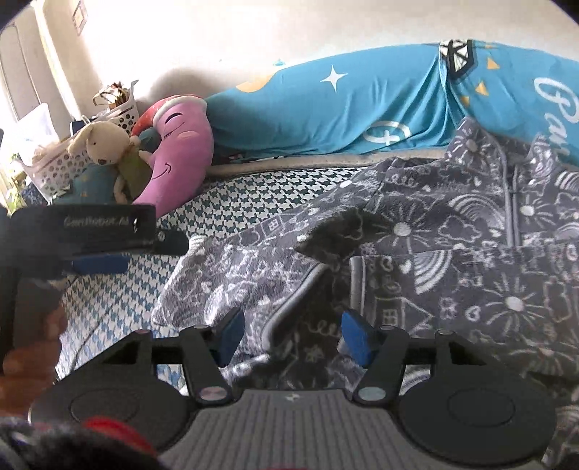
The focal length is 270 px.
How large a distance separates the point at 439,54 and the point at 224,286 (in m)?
0.417

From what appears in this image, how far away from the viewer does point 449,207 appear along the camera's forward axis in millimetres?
226

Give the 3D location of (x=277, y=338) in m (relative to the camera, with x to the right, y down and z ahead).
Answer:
(-0.011, 0.062, 0.186)

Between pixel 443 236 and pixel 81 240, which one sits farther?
pixel 443 236

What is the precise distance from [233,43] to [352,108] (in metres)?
0.351

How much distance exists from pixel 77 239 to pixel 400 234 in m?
0.246

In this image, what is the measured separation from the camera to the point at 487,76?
23.5 cm

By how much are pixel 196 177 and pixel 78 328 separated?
1.089ft

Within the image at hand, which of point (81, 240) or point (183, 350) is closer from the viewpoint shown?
point (183, 350)

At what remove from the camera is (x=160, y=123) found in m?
0.489

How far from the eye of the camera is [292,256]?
235 millimetres

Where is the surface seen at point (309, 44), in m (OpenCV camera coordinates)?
(0.032, -0.404, 0.412)

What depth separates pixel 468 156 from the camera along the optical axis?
0.817 ft

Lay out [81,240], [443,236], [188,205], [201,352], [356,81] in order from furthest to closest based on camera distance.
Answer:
[188,205], [356,81], [443,236], [81,240], [201,352]

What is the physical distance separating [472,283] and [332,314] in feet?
0.380

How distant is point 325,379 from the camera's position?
173mm

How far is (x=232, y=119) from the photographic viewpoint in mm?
510

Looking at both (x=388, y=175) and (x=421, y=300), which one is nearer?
(x=421, y=300)

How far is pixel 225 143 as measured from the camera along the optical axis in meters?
0.550

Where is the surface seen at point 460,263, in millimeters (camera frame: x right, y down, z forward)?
(135, 10, 186)

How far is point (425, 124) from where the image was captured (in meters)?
0.325

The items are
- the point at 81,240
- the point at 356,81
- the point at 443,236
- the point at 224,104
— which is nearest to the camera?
the point at 81,240

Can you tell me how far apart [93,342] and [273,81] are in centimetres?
52.3
